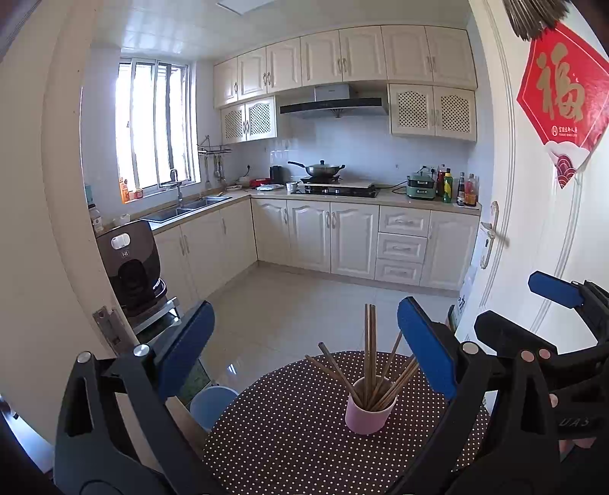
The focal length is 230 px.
the spot at <303, 114> distance from lens = 6.6 feet.
measured depth of the spot at <454, 58> = 3.8 feet.
measured depth of the spot at <459, 131> = 4.8 feet.
farther of the spot at <475, 126> and the spot at <251, 63> = The spot at <251, 63>.
depth to the spot at <144, 161> = 5.6 feet.
